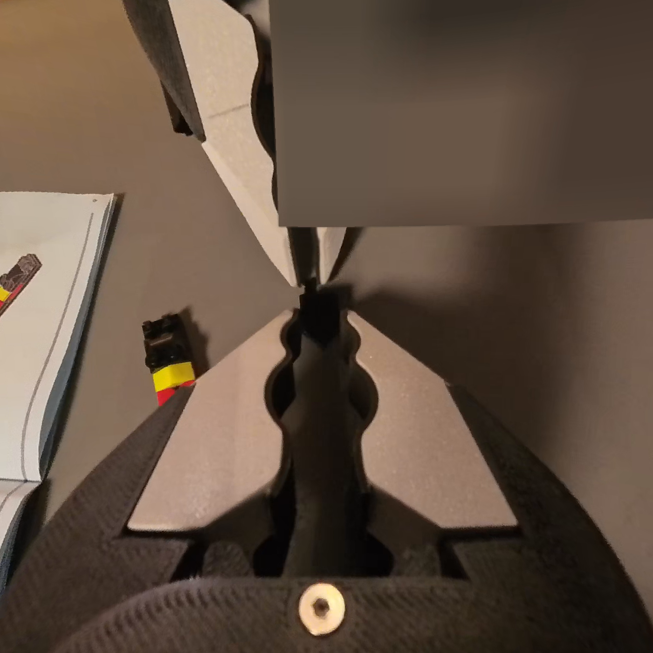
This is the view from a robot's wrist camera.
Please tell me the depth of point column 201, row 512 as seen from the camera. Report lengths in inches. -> approx. 2.5 inches
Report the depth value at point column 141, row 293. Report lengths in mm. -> approx. 175 millimeters
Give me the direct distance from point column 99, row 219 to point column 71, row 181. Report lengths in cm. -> approx. 3.5 centimeters
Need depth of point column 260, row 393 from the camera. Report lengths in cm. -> approx. 9.2 centimeters
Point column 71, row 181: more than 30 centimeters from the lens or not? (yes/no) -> no
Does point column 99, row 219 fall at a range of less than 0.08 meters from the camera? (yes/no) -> no
